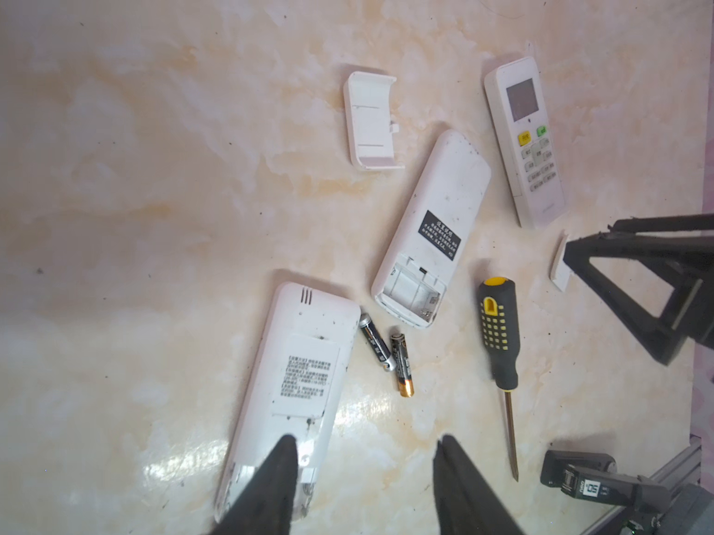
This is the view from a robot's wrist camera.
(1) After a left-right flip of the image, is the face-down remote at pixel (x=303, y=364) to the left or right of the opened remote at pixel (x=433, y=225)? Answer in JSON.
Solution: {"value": "right"}
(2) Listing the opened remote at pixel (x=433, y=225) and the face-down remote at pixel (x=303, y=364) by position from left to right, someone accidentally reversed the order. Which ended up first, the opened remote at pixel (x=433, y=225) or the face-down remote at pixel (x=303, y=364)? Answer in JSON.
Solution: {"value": "the opened remote"}
